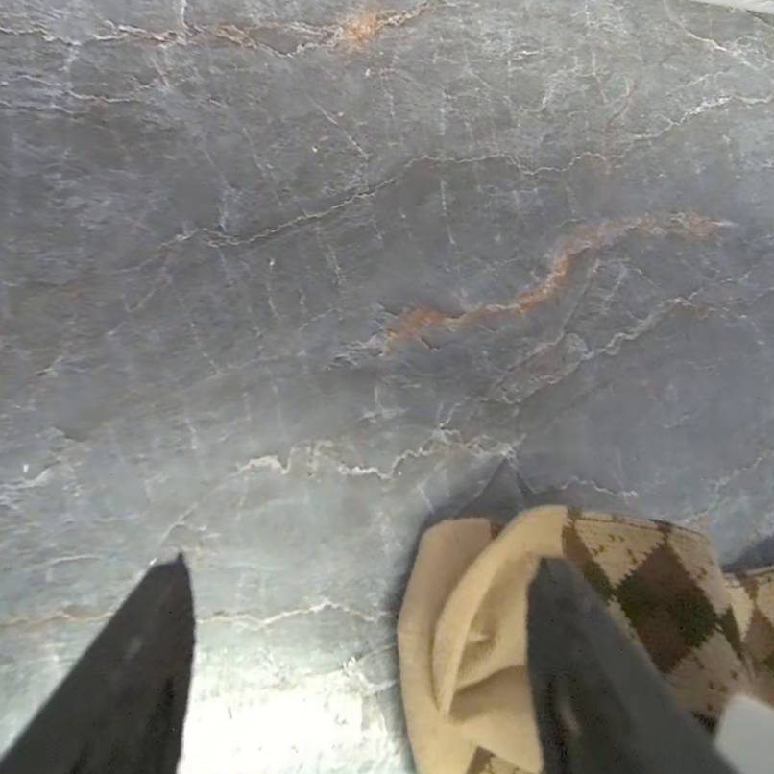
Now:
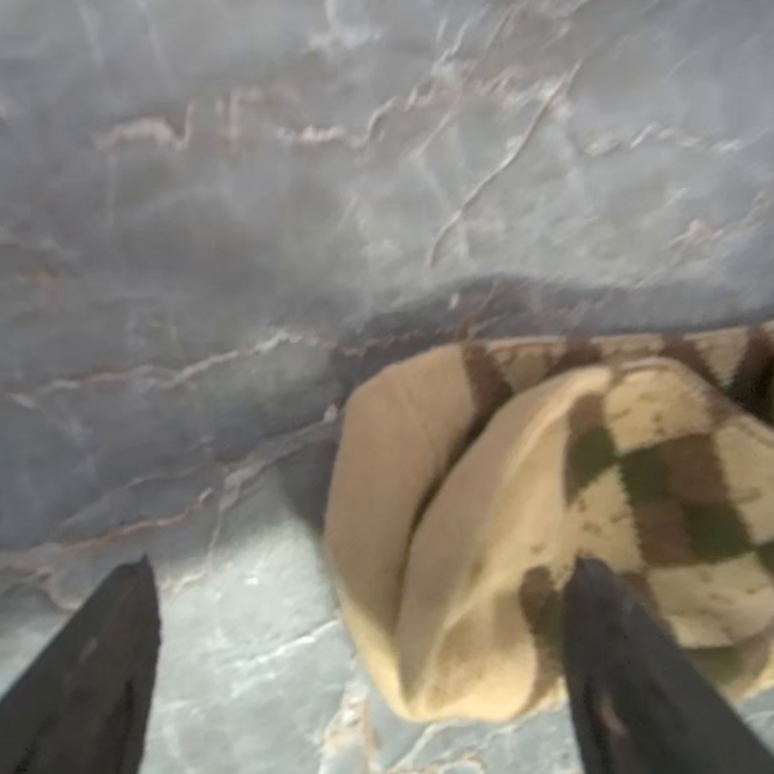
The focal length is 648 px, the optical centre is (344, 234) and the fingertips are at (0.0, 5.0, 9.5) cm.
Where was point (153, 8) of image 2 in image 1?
[280, 392]
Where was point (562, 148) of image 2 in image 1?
[513, 488]
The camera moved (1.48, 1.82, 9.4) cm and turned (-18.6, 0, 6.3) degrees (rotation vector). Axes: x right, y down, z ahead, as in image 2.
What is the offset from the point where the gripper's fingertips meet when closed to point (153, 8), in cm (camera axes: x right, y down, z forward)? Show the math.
Match in image 1: (280, 392)
Lens distortion: small, but non-square pixels can throw off triangulation
Estimated depth ≈ 11.2 cm
Right of the camera ≈ -3.3 cm
Down from the camera ≈ -3.7 cm
Offset = (right, down, depth) - fingertips = (-3.3, -3.7, 11.2) - (0.0, 5.0, 9.5) = (-3.3, -8.7, 1.7) cm
Between the fingers? no
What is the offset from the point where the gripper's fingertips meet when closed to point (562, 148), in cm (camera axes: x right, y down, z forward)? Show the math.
Match in image 1: (513, 488)
Lens distortion: small, but non-square pixels can throw off triangulation
Estimated depth ≈ 14.5 cm
Right of the camera = (x - centre x) · depth / focal length = (562 - 344) · 14.5 / 648 = 4.9 cm
Down from the camera = (y - centre y) · depth / focal length = (148 - 234) · 14.5 / 648 = -1.9 cm
Offset = (right, down, depth) - fingertips = (4.9, -1.9, 14.5) - (0.0, 5.0, 9.5) = (4.9, -6.9, 5.0) cm
Between the fingers? no
